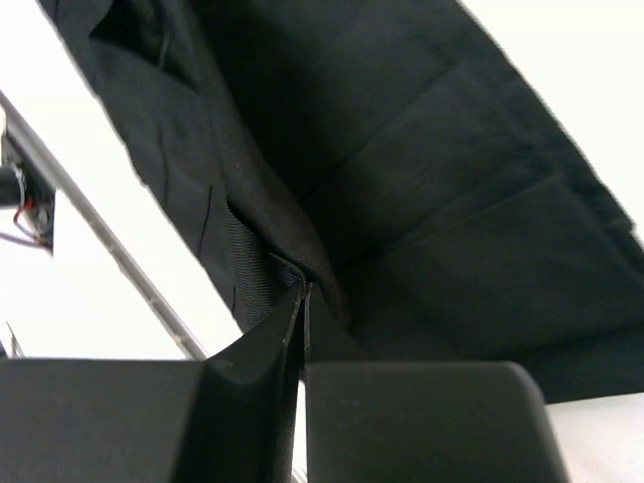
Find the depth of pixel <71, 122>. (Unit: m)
0.450 metres

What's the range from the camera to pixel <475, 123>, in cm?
17.7 centimetres

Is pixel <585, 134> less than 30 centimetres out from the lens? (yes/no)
yes

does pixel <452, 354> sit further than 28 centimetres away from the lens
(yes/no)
no

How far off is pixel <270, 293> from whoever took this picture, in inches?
6.8 inches

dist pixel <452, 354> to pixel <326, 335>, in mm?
143 millimetres

